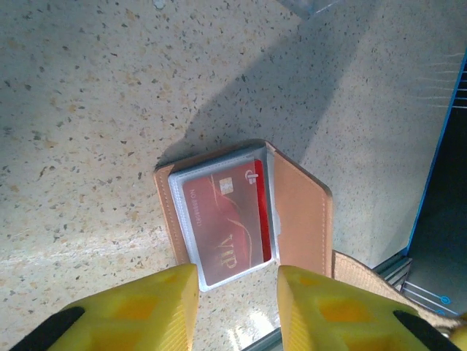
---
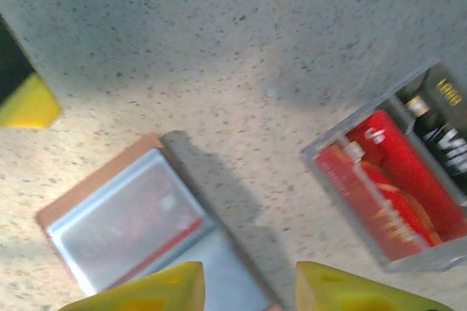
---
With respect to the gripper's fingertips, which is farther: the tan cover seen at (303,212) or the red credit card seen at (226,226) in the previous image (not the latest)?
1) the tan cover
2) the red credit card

2) the red credit card

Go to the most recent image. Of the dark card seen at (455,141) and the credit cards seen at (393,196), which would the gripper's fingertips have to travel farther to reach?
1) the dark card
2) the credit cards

1) the dark card

